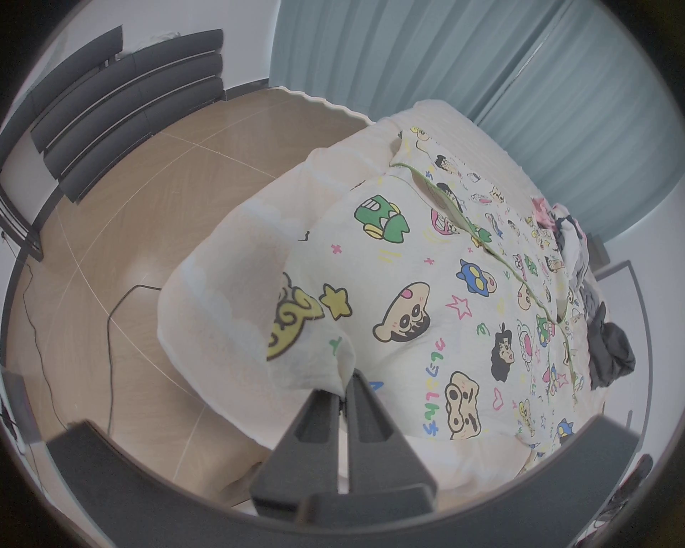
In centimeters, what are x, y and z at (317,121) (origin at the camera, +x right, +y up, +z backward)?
(-15.9, 99.9, -100.4)

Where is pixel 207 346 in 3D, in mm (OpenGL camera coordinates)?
(-89, -48, -102)

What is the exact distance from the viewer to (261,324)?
0.362ft

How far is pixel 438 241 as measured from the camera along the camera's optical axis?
0.531 ft

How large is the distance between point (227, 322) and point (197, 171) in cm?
91.1

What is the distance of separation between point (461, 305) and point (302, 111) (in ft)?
4.995

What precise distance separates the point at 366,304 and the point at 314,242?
55 millimetres

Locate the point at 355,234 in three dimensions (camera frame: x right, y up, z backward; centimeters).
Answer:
(1.0, 2.9, -13.6)

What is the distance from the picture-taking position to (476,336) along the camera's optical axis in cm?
14.4

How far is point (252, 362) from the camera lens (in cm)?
10.4

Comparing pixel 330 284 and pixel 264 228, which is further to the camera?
pixel 264 228

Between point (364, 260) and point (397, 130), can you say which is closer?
point (364, 260)

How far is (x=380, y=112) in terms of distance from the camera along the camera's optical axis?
3.622 feet

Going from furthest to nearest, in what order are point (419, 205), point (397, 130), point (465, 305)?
point (397, 130) > point (419, 205) > point (465, 305)

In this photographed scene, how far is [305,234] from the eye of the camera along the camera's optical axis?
0.138 metres

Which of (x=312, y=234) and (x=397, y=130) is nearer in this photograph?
(x=312, y=234)

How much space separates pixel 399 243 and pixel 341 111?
5.322ft

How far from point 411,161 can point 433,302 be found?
18.4 centimetres

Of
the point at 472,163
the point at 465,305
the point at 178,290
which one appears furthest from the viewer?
the point at 472,163

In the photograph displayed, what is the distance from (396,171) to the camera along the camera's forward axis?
0.639ft

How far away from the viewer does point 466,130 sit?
56.7 centimetres

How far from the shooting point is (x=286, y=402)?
0.336 ft

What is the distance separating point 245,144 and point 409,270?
104.7cm
